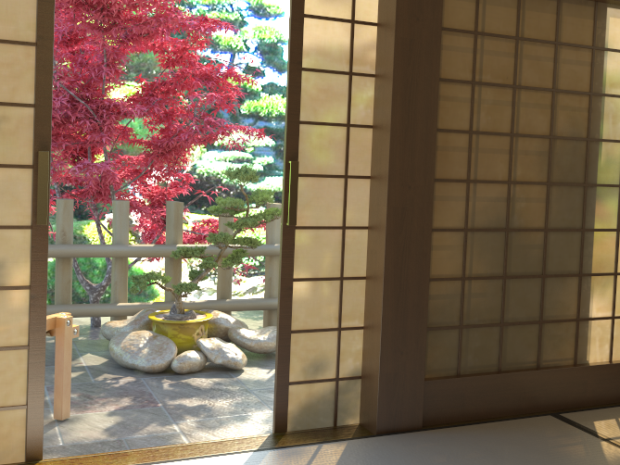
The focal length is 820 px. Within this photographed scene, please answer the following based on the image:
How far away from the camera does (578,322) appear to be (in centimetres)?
449

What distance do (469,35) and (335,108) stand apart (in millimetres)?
792

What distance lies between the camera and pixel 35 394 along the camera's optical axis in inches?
140

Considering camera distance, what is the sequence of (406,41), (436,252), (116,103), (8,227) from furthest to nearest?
1. (116,103)
2. (436,252)
3. (406,41)
4. (8,227)

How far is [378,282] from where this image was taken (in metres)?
3.95

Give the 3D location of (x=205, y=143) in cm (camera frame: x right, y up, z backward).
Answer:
(-87, 75, -689)

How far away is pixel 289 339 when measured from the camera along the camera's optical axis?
13.0ft

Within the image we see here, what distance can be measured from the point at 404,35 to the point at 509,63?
2.23ft

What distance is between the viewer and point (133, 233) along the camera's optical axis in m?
9.87

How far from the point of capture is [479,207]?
13.7ft

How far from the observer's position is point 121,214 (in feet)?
20.3

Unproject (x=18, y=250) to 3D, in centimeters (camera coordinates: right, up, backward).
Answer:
(-119, -7, -348)

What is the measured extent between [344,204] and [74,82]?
11.0 feet

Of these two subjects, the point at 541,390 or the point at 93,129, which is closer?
the point at 541,390

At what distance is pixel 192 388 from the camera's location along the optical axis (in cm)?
502

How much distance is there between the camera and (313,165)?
3.92m

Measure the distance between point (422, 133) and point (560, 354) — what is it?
5.02ft

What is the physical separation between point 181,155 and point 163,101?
472 millimetres

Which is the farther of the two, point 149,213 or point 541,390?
point 149,213

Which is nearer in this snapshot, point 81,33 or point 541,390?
point 541,390

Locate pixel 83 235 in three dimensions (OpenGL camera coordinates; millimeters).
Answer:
(-2585, -31, -9652)

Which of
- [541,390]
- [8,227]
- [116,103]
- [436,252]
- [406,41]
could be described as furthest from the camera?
[116,103]

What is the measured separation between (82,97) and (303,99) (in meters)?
3.13
